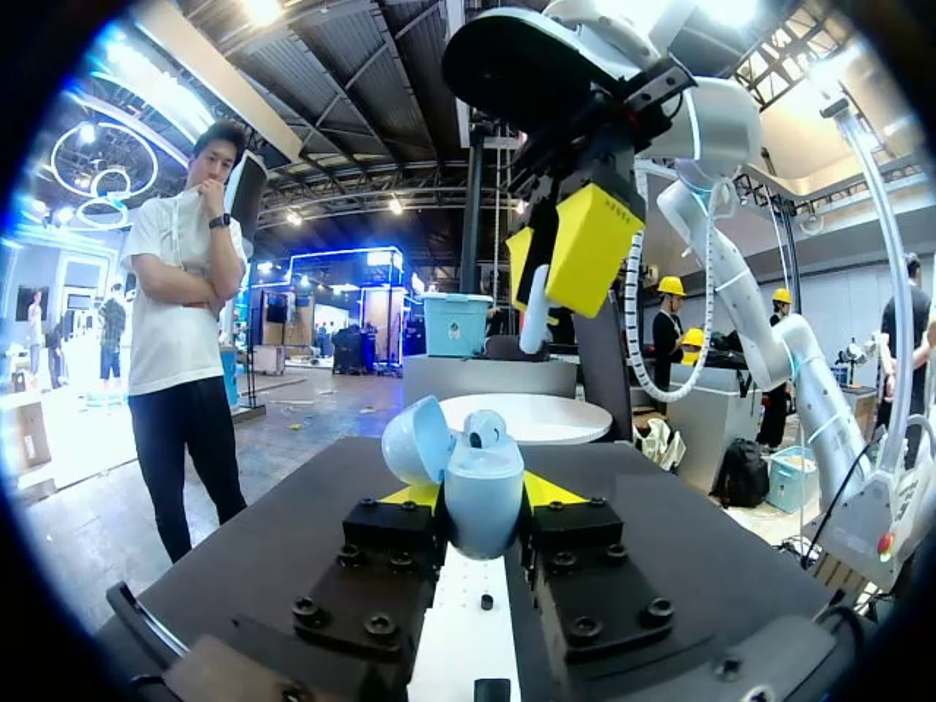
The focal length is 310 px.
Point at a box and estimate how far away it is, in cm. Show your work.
Position in the image: (457, 318)
Edges: (457, 294), (457, 356)
Size in the image = 356 − 294 = 62 px
Physical size ≈ 29.9 cm
Distance = focal length × physical size / size in the image = 310 × 29.9 / 62 = 149.5 cm
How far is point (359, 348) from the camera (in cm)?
591.2
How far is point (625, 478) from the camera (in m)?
0.469
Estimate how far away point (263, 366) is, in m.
4.904
